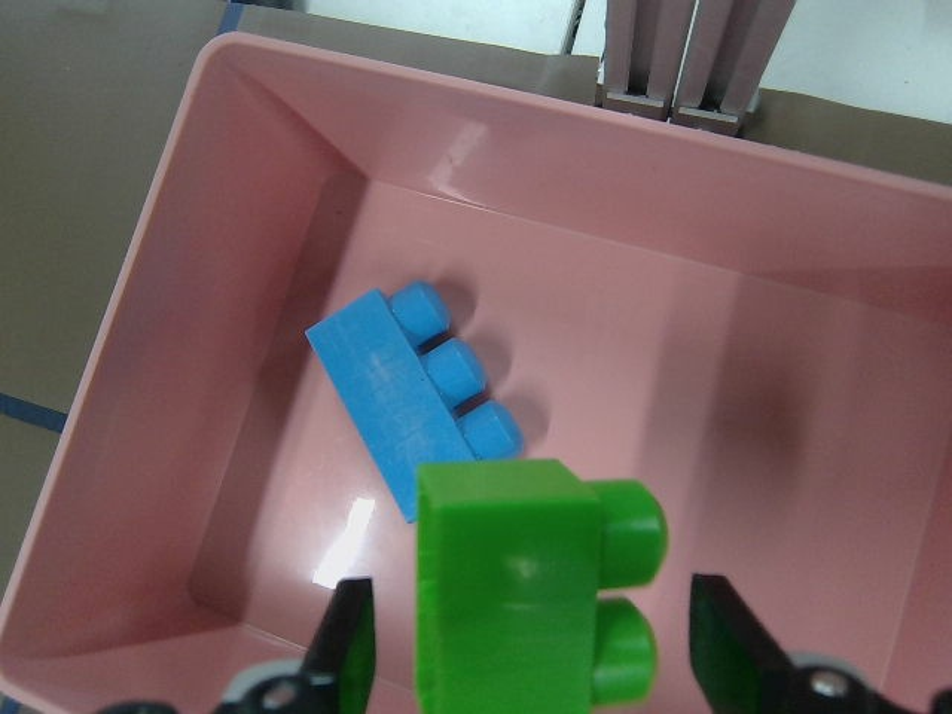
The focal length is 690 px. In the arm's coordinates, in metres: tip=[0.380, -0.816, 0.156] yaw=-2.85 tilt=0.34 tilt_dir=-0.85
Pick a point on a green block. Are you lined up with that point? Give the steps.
Green block: pixel (521, 542)
Where the gripper would land: (530, 606)
Gap right in the picture ≈ 0.000 m
Gap up in the picture ≈ 0.016 m
Picture right, in the arm's axes = (cos(yaw), sin(yaw)) = (cos(-2.85), sin(-2.85)) = (-0.958, -0.287)
Picture up, in the arm's axes = (-sin(yaw), cos(yaw)) = (0.287, -0.958)
Move = gap right × picture right + gap up × picture up = 0.000 × (-0.958, -0.287) + 0.016 × (0.287, -0.958) = (0.005, -0.015) m
Goal = tip + move = (0.380, -0.816) + (0.005, -0.015) = (0.385, -0.831) m
Distance to move = √(0.005² + (-0.015)²) = 0.016 m
Lined up (within 0.02 m)? 0.016 < 0.02, so yes
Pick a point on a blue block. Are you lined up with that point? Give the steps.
Blue block: pixel (402, 390)
Where the gripper would land: (530, 606)
Gap right in the picture ≈ -0.060 m
Gap up in the picture ≈ 0.069 m
Picture right, in the arm's axes = (cos(yaw), sin(yaw)) = (cos(-2.85), sin(-2.85)) = (-0.958, -0.287)
Picture up, in the arm's axes = (-sin(yaw), cos(yaw)) = (0.287, -0.958)
Move = gap right × picture right + gap up × picture up = -0.060 × (-0.958, -0.287) + 0.069 × (0.287, -0.958) = (0.077, -0.049) m
Goal = tip + move = (0.380, -0.816) + (0.077, -0.049) = (0.457, -0.865) m
Distance to move = √(0.077² + (-0.049)²) = 0.091 m
Lined up (within 0.02 m)? 0.091 ≥ 0.02, so no
